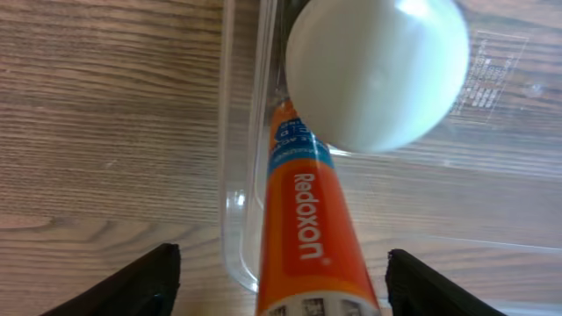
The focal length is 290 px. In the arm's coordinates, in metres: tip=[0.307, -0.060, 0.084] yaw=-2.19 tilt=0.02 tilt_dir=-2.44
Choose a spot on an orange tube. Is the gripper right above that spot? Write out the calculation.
Orange tube: at (314, 280)
Where the gripper would land: (277, 146)
Gap right in the image ≈ 0.007 m
Gap up in the image ≈ 0.027 m, after correcting for the viewing angle (in raw pixels, the point is below the landing spot)
Image right, in the arm's axes = (cos(yaw), sin(yaw)) = (cos(-2.19), sin(-2.19)) = (-0.580, -0.814)
Image up, in the arm's axes = (-sin(yaw), cos(yaw)) = (0.814, -0.580)
Move = gap right * image right + gap up * image up = 0.007 * (-0.580, -0.814) + 0.027 * (0.814, -0.580) = (0.018, -0.021) m
New position = tip + move = (0.307, -0.060) + (0.018, -0.021) = (0.325, -0.081) m
Length of the move = sqrt(0.018^2 + (-0.021)^2) = 0.028 m
Lined up (within 0.02 m)? 0.028 >= 0.02, so no
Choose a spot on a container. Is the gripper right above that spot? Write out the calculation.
Container: at (453, 197)
Where the gripper would land: (277, 146)
Gap right in the image ≈ 0.123 m
Gap up in the image ≈ -0.040 m
Image right, in the arm's axes = (cos(yaw), sin(yaw)) = (cos(-2.19), sin(-2.19)) = (-0.580, -0.814)
Image up, in the arm's axes = (-sin(yaw), cos(yaw)) = (0.814, -0.580)
Move = gap right * image right + gap up * image up = 0.123 * (-0.580, -0.814) + (-0.040) * (0.814, -0.580) = (-0.104, -0.077) m
New position = tip + move = (0.307, -0.060) + (-0.104, -0.077) = (0.203, -0.137) m
Length of the move = sqrt((-0.104)^2 + (-0.077)^2) = 0.129 m
Lined up (within 0.02 m)? 0.129 >= 0.02, so no
